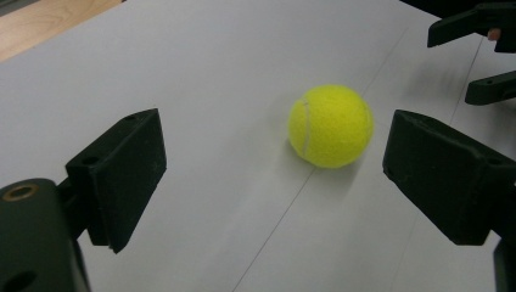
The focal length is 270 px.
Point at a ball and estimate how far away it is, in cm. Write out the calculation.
Pixel: (330, 125)
Endpoints: (295, 104), (366, 147)
Apparent size = √((366 − 295)² + (147 − 104)²) = 83 px
Physical size ≈ 6.2 cm
Distance from the camera = focal length × physical size / apparent size = 270 × 6.2 / 83 = 20.2 cm
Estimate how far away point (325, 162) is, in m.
0.20
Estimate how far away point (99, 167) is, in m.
0.06
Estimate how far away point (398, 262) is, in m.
0.20
